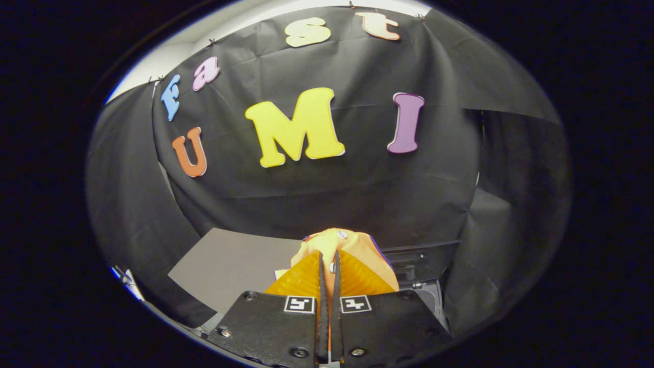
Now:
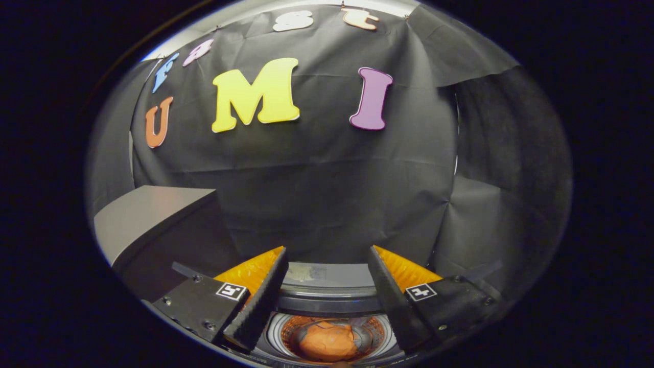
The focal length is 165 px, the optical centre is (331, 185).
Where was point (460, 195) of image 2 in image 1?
[477, 207]
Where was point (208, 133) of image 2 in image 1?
[257, 166]
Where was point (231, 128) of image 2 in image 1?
[281, 163]
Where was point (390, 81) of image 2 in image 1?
[422, 103]
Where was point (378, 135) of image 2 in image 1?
[411, 155]
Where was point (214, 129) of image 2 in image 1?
[263, 164]
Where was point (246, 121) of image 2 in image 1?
[295, 158]
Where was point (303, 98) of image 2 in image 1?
[344, 131]
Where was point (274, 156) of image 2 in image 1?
[324, 183]
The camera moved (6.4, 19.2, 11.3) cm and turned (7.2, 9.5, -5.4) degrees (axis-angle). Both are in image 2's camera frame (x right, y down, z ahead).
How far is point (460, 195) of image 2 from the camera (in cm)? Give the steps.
In image 1: (477, 207)
Lens distortion: too large to triangulate
Depth by eye ≈ 48.0 cm
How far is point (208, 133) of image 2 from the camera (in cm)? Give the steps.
In image 1: (257, 166)
Lens distortion: too large to triangulate
Depth by eye ≈ 50.7 cm
